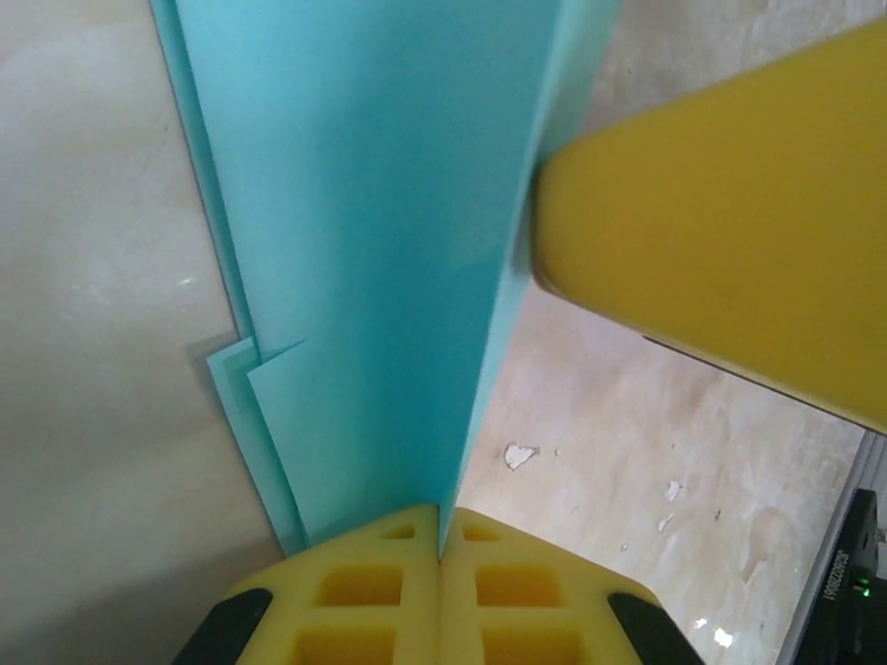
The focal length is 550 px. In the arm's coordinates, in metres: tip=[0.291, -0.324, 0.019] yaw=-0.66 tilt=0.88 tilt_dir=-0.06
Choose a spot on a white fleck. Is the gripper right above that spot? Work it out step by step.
White fleck: pixel (519, 456)
Going straight down, the gripper lands at: (419, 528)
Error right in the image ≈ 0.027 m
Error up in the image ≈ 0.009 m
Image right, in the arm's axes = (cos(yaw), sin(yaw)) = (cos(-0.66), sin(-0.66)) = (0.790, -0.613)
Image up, in the arm's axes = (-sin(yaw), cos(yaw)) = (0.613, 0.790)
Move = error right × image right + error up × image up = 0.027 × (0.790, -0.613) + 0.009 × (0.613, 0.790) = (0.027, -0.009) m
Goal = tip + move = (0.291, -0.324) + (0.027, -0.009) = (0.318, -0.333) m
Distance to move = √(0.027² + (-0.009)²) = 0.028 m
Lined up (within 0.02 m)? 0.028 ≥ 0.02, so no
